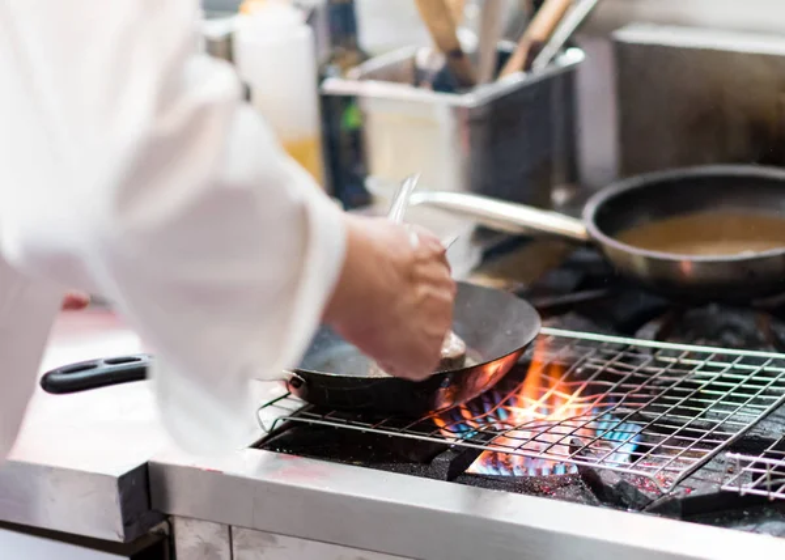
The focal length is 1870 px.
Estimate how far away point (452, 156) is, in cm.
203.3
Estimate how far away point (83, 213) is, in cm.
121.3
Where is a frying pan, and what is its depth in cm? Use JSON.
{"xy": [355, 373], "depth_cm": 171.9}
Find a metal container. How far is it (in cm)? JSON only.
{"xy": [469, 128], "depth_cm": 201.2}
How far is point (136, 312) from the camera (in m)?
1.250
